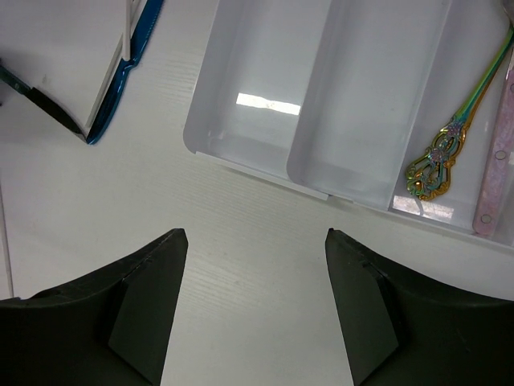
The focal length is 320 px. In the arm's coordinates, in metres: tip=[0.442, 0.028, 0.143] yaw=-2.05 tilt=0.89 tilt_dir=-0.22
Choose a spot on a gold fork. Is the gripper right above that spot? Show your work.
Gold fork: pixel (446, 149)
Spot straight below the gripper: (305, 214)
Gap right in the image ≈ 0.110 m
Gap up in the image ≈ 0.051 m
Image right, in the arm's axes = (cos(yaw), sin(yaw)) = (cos(-2.05), sin(-2.05)) = (-0.461, -0.887)
Image up, in the arm's axes = (-sin(yaw), cos(yaw)) = (0.887, -0.461)
Move = gap right × image right + gap up × image up = 0.110 × (-0.461, -0.887) + 0.051 × (0.887, -0.461) = (-0.005, -0.121) m
Goal = tip + move = (0.442, 0.028) + (-0.005, -0.121) = (0.437, -0.093) m
Distance to move = √((-0.005)² + (-0.121)²) = 0.121 m
Lined up (within 0.02 m)? 0.121 ≥ 0.02, so no
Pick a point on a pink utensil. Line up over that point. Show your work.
Pink utensil: pixel (494, 173)
Spot straight below the gripper: (305, 214)
Gap right in the image ≈ 0.140 m
Gap up in the image ≈ 0.032 m
Image right, in the arm's axes = (cos(yaw), sin(yaw)) = (cos(-2.05), sin(-2.05)) = (-0.461, -0.887)
Image up, in the arm's axes = (-sin(yaw), cos(yaw)) = (0.887, -0.461)
Move = gap right × image right + gap up × image up = 0.140 × (-0.461, -0.887) + 0.032 × (0.887, -0.461) = (-0.036, -0.139) m
Goal = tip + move = (0.442, 0.028) + (-0.036, -0.139) = (0.406, -0.111) m
Distance to move = √((-0.036)² + (-0.139)²) = 0.144 m
Lined up before moving (within 0.02 m)? 0.144 ≥ 0.02, so no
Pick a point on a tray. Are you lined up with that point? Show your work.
Tray: pixel (249, 133)
Spot straight below the gripper: (305, 214)
Gap right in the image ≈ -0.051 m
Gap up in the image ≈ 0.074 m
Image right, in the arm's axes = (cos(yaw), sin(yaw)) = (cos(-2.05), sin(-2.05)) = (-0.461, -0.887)
Image up, in the arm's axes = (-sin(yaw), cos(yaw)) = (0.887, -0.461)
Move = gap right × image right + gap up × image up = -0.051 × (-0.461, -0.887) + 0.074 × (0.887, -0.461) = (0.089, 0.011) m
Goal = tip + move = (0.442, 0.028) + (0.089, 0.011) = (0.531, 0.039) m
Distance to move = √(0.089² + 0.011²) = 0.090 m
Lined up (within 0.02 m)? 0.090 ≥ 0.02, so no
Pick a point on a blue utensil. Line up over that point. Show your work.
Blue utensil: pixel (120, 72)
Spot straight below the gripper: (305, 214)
Gap right in the image ≈ -0.198 m
Gap up in the image ≈ 0.149 m
Image right, in the arm's axes = (cos(yaw), sin(yaw)) = (cos(-2.05), sin(-2.05)) = (-0.461, -0.887)
Image up, in the arm's axes = (-sin(yaw), cos(yaw)) = (0.887, -0.461)
Move = gap right × image right + gap up × image up = -0.198 × (-0.461, -0.887) + 0.149 × (0.887, -0.461) = (0.223, 0.107) m
Goal = tip + move = (0.442, 0.028) + (0.223, 0.107) = (0.665, 0.135) m
Distance to move = √(0.223² + 0.107²) = 0.247 m
Lined up before moving (within 0.02 m)? 0.247 ≥ 0.02, so no
